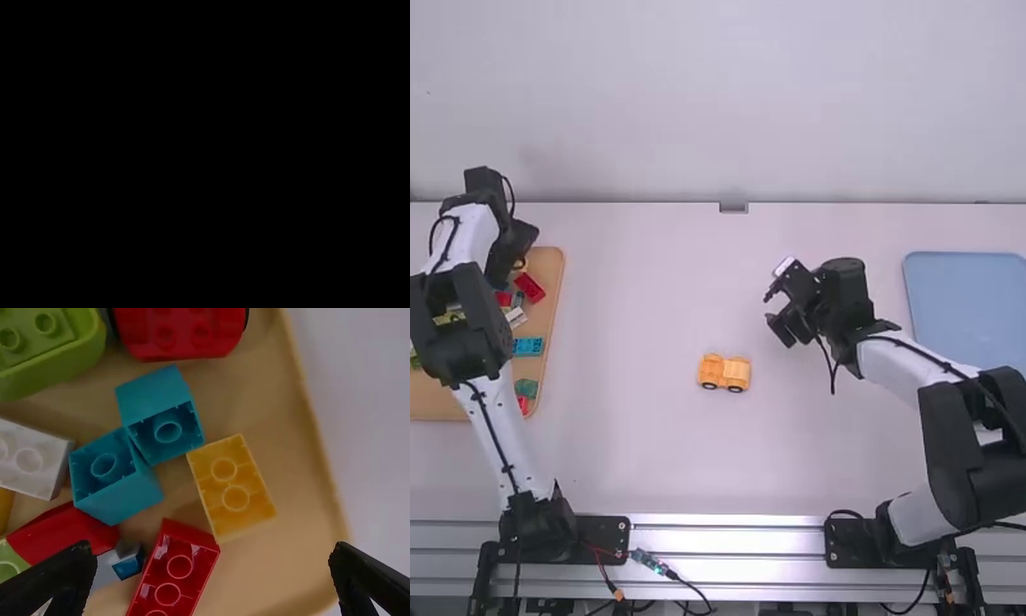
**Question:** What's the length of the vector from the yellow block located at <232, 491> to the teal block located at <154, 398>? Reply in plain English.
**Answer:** It comes to 0.057 metres.

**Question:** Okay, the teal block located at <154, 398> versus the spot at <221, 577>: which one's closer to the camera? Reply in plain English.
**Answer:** The teal block located at <154, 398> is in front.

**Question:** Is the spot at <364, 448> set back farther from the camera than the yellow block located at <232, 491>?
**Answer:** Yes.

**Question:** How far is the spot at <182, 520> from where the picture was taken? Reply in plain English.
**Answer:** Estimated at 0.147 metres.

